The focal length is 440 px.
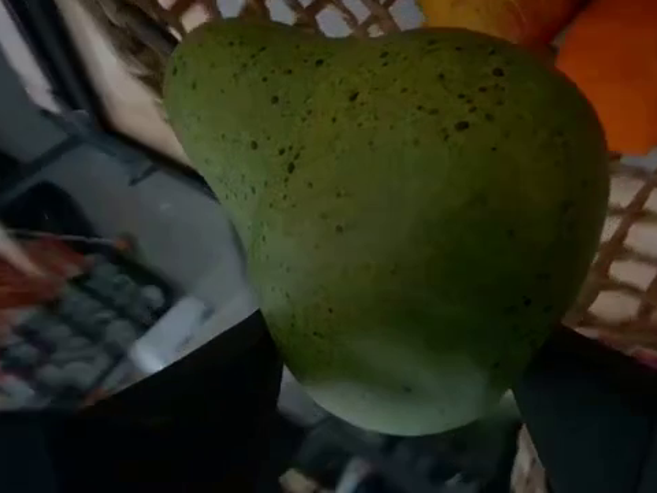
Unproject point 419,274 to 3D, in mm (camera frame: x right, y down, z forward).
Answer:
(15, 5, 72)

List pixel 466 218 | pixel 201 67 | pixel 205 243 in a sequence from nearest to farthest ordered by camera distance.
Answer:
pixel 466 218, pixel 201 67, pixel 205 243

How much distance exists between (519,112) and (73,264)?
186.59 inches

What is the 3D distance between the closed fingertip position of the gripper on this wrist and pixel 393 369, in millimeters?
28

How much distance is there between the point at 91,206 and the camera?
149.13 inches

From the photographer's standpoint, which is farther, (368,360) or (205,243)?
(205,243)

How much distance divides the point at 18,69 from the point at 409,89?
78.7 centimetres

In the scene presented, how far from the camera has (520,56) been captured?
0.067 m

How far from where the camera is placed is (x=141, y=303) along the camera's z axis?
168.29 inches

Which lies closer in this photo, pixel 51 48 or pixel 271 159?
pixel 271 159

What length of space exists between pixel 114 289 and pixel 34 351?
0.783 meters

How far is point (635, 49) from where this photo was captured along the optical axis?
0.165m

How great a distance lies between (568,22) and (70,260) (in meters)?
4.689

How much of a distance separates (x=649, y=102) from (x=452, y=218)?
16.2 centimetres

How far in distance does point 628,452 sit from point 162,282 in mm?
4621

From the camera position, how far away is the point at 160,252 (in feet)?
12.052

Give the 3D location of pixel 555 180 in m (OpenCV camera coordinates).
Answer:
(0.035, -0.010, 0.067)

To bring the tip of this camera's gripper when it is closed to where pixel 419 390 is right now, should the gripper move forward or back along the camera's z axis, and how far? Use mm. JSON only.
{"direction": "back", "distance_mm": 26}

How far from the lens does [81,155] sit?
3.168 meters

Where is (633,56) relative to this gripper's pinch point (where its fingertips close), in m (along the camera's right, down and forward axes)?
(0.103, -0.095, 0.058)

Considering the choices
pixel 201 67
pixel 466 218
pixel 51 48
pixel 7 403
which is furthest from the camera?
pixel 7 403

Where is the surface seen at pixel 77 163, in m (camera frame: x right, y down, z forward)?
(-1.797, -0.594, 3.303)

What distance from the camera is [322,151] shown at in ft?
0.248

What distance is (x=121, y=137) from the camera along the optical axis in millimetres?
635

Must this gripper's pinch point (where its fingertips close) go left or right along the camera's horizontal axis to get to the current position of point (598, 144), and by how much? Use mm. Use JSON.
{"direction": "right", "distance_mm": 27}

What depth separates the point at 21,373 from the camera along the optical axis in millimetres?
3852

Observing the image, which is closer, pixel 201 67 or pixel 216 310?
pixel 201 67
